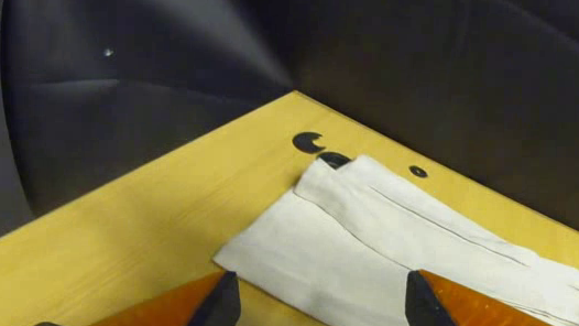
Operator: Could you estimate how far pixel 321,284 is from the camera? Give it in meters. Digits only.
Robot: 0.265
Operator: Could you estimate how far pixel 203,37 is from the camera? Give it in meters. Digits only.
Robot: 0.481
Operator: Could you estimate how far pixel 484,241 is from the camera? Give it in meters. Digits only.
Robot: 0.356
